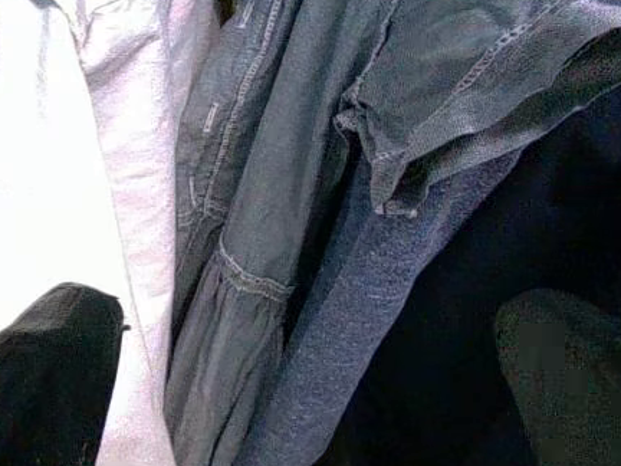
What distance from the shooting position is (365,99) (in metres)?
0.221

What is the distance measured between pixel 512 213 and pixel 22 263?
153 millimetres

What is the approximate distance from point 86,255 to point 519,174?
0.446 feet

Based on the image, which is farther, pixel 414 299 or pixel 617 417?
pixel 414 299

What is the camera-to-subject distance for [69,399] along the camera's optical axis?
0.073m

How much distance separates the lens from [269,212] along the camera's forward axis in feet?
0.930

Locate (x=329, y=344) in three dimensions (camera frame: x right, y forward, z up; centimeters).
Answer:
(0.8, 25.2, -4.9)

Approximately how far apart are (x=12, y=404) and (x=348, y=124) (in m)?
0.194

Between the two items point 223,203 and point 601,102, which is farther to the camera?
point 223,203

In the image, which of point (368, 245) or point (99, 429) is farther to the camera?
point (368, 245)

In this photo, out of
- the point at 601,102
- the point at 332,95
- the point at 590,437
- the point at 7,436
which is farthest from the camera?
the point at 332,95

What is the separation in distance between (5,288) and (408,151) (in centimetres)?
12.4

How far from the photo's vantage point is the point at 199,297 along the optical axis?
330 mm

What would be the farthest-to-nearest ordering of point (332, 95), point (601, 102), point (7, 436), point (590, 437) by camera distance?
1. point (332, 95)
2. point (601, 102)
3. point (590, 437)
4. point (7, 436)

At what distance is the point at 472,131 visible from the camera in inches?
6.55

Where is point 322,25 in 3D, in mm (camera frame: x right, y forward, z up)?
(5, 249, 86)

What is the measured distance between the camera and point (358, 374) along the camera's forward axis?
26.0 cm

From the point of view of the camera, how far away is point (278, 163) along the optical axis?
0.275m

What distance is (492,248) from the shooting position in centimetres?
20.6

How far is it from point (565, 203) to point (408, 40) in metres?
0.073

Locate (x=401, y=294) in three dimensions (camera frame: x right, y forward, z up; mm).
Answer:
(34, 224, -24)

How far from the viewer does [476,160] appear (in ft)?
0.564

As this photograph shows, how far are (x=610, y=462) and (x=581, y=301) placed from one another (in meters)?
0.025
